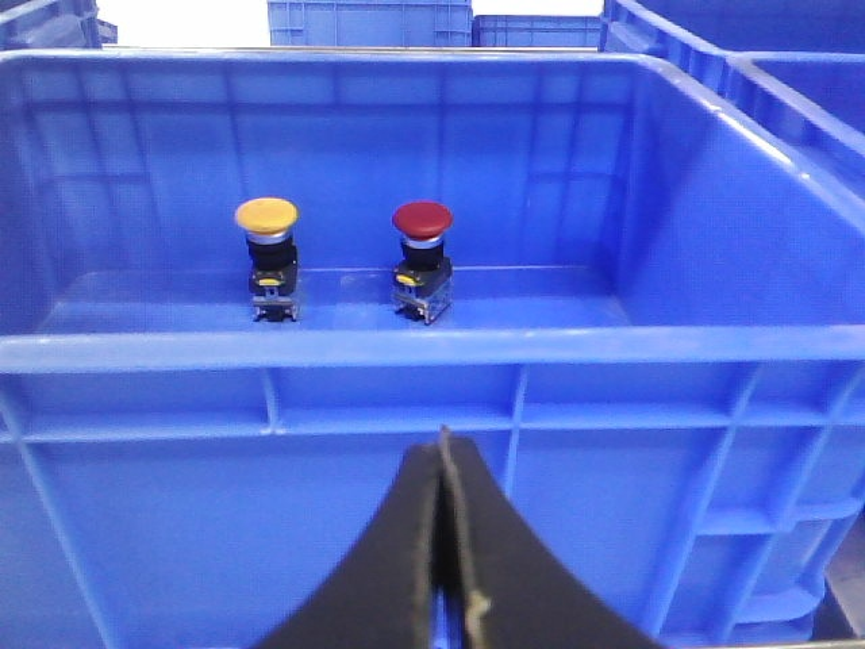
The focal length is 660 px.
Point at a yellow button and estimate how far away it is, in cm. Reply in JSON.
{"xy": [266, 217], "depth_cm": 42.3}
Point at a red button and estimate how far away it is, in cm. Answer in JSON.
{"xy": [421, 219], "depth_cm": 42.7}
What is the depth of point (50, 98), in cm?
43.1
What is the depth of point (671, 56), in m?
0.54
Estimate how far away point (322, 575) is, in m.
0.23
